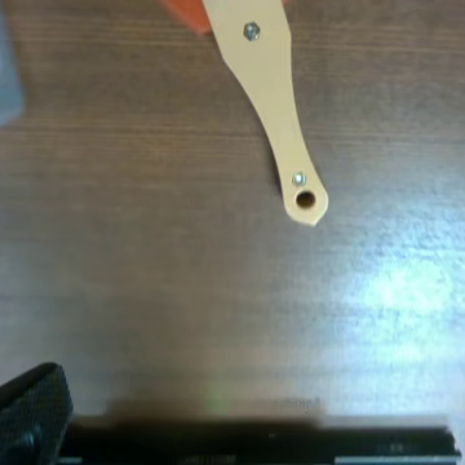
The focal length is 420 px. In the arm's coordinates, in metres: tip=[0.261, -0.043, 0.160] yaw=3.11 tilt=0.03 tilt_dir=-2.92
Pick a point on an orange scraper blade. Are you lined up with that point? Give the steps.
Orange scraper blade: at (200, 25)
Going straight down, the gripper lands at: (258, 177)
Gap right in the picture: about -0.027 m
Gap up in the picture: about 0.078 m
Picture right, in the arm's axes = (cos(yaw), sin(yaw)) = (cos(3.11), sin(3.11)) = (-1.000, 0.032)
Picture up, in the arm's axes = (-sin(yaw), cos(yaw)) = (-0.032, -1.000)
Move = gap right * picture right + gap up * picture up = -0.027 * (-1.000, 0.032) + 0.078 * (-0.032, -1.000) = (0.025, -0.079) m
Goal = tip + move = (0.261, -0.043) + (0.025, -0.079) = (0.286, -0.122) m
Distance to move = sqrt(0.025^2 + (-0.079)^2) = 0.083 m
Lined up (within 0.02 m)? 0.083 >= 0.02, so no
